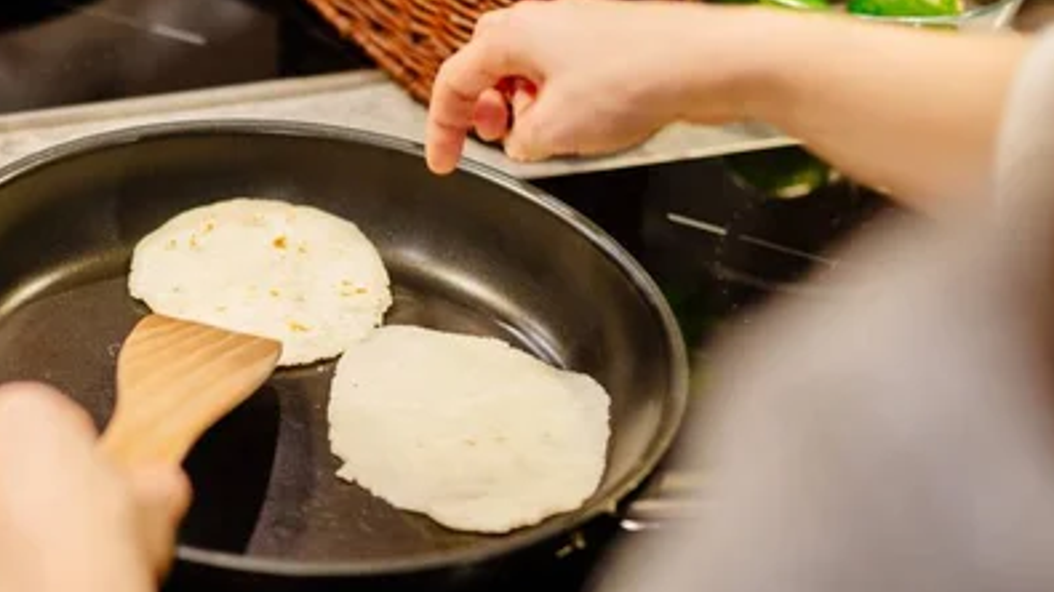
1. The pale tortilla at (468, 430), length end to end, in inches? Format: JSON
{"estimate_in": 4.5}
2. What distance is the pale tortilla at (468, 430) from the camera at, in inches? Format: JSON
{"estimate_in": 48.6}
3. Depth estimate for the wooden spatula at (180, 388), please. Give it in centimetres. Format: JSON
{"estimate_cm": 119.0}
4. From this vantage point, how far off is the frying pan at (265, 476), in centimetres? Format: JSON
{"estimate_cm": 120.9}
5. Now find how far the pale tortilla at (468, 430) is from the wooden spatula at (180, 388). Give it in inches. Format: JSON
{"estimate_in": 5.0}
